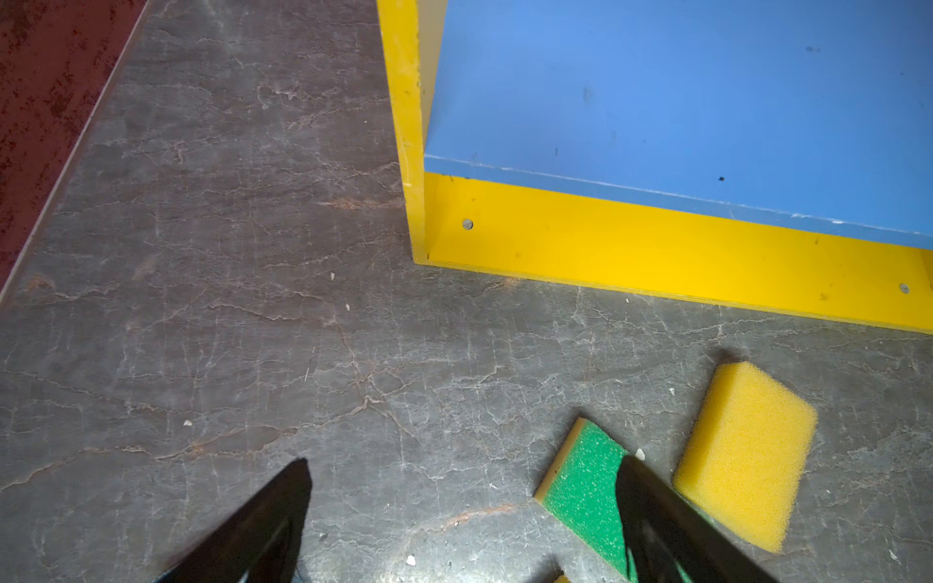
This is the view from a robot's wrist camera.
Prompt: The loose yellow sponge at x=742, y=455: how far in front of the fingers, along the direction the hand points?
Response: 4.2 in

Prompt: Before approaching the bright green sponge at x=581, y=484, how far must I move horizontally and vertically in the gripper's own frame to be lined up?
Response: 3.4 in right; 5.4 in down

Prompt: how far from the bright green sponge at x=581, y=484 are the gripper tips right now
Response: 7.3 in

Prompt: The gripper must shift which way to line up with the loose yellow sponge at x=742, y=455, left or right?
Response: Right

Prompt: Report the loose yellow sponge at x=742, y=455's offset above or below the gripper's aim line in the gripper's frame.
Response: 5.1 in down

